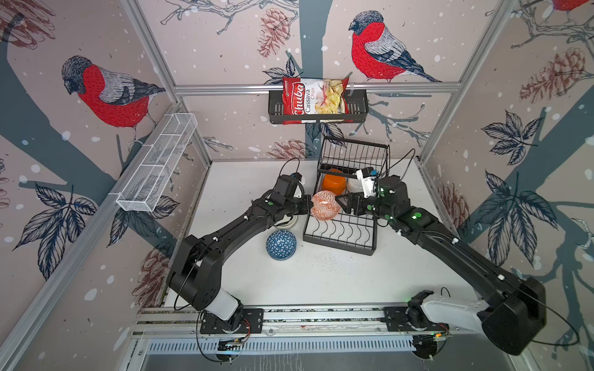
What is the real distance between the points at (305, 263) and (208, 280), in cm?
50.0
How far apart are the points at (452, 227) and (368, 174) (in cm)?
63.8
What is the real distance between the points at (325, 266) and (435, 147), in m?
0.842
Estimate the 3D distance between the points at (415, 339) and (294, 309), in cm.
39.8
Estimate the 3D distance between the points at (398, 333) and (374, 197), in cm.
45.4
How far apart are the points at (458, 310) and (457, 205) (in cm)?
59.9
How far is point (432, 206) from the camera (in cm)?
105.6
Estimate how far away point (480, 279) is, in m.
0.435
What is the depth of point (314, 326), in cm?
74.3
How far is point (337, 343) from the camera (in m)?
0.712
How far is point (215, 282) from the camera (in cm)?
45.5
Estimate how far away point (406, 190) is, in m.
0.580
